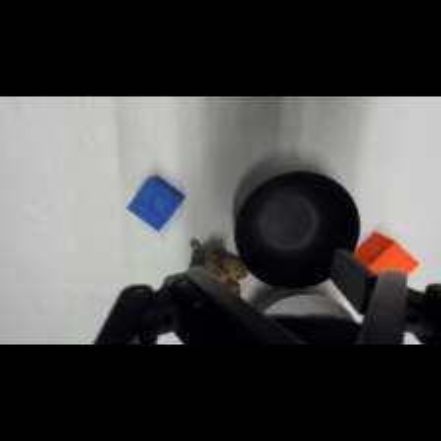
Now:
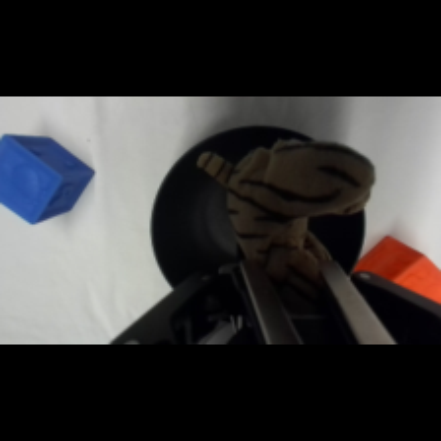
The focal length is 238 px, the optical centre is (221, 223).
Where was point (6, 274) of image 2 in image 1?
[119, 266]
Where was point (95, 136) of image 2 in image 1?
[187, 174]
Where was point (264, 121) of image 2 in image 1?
[294, 161]
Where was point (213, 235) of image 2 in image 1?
[261, 234]
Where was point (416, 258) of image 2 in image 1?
[391, 244]
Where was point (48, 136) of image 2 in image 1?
[158, 175]
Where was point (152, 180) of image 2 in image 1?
[222, 200]
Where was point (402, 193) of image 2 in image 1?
[381, 203]
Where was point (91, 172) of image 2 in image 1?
[183, 196]
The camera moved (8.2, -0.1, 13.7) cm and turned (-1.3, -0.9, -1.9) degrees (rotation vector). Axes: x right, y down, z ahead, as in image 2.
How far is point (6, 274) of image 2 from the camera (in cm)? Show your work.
Same point in image 1: (119, 266)
Lens distortion: small
Without the rotation = (119, 266) rotated by (1.3, 0.9, 1.9) degrees = (122, 257)
Disparity in x = 122 - 6 = 116 px
Pixels from centre = 122 - 221 = -99 px
Depth = (focal length × move right - pixels from centre × move ahead) / disparity = (238 × 8.2 - (-99) × 13.7) / 116 = (1951.6 - (-1356.3)) / 116 = 3307.9 / 116 = 28.5 cm
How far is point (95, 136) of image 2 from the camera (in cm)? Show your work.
Same point in image 1: (187, 174)
Lens distortion: small
Without the rotation = (187, 174) rotated by (1.3, 0.9, 1.9) degrees = (192, 167)
Disparity in x = 192 - 95 = 97 px
Pixels from centre = 192 - 221 = -29 px
Depth = (focal length × move right - pixels from centre × move ahead) / disparity = (238 × 8.2 - (-29) × 13.7) / 97 = (1951.6 - (-397.3)) / 97 = 2348.9 / 97 = 24.2 cm
